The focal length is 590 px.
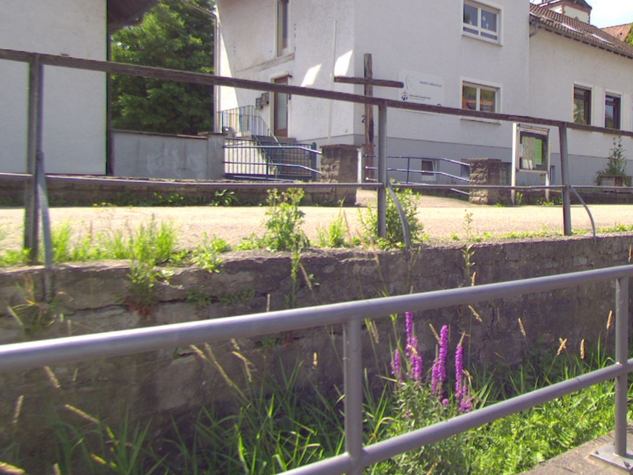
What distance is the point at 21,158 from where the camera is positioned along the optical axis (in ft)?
39.1

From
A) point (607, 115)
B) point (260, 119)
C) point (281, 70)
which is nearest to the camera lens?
point (281, 70)

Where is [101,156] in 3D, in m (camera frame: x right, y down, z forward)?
(-4.24, -1.58, 12.64)

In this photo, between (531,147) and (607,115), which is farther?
(607,115)

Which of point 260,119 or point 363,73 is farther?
point 260,119

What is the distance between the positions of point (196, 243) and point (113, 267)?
586mm

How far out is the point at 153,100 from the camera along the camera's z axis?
32.2 m

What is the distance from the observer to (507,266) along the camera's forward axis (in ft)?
14.1

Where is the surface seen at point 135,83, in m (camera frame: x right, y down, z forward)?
(-9.35, -7.77, 32.43)

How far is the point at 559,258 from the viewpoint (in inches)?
180

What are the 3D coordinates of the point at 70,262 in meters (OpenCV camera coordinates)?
(-1.13, 0.11, 2.98)

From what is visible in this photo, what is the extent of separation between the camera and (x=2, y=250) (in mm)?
3032

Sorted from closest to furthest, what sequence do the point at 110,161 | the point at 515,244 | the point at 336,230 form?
1. the point at 515,244
2. the point at 336,230
3. the point at 110,161

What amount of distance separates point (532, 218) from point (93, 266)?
202 inches

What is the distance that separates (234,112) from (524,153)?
12.7 m

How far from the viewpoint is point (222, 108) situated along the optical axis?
2353 cm

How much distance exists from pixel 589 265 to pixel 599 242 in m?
0.23

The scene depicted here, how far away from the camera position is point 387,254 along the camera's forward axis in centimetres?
373

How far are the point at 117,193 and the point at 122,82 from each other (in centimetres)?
2612

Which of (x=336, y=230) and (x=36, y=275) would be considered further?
(x=336, y=230)

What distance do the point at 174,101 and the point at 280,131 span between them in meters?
13.6

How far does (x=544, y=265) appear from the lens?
452cm

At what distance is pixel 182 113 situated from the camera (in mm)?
32109
